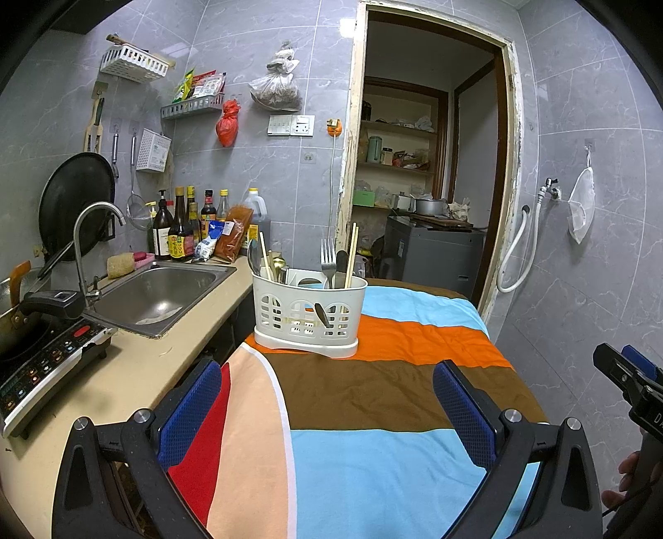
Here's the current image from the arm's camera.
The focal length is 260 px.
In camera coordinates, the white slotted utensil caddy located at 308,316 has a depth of 39.8 centimeters.
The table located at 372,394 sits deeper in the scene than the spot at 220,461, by 12.7 centimeters.
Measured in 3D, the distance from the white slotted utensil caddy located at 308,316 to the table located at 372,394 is 15.5 centimeters.
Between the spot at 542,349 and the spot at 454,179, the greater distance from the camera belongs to the spot at 454,179.
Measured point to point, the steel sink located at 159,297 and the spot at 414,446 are 87.3 centimeters apart.
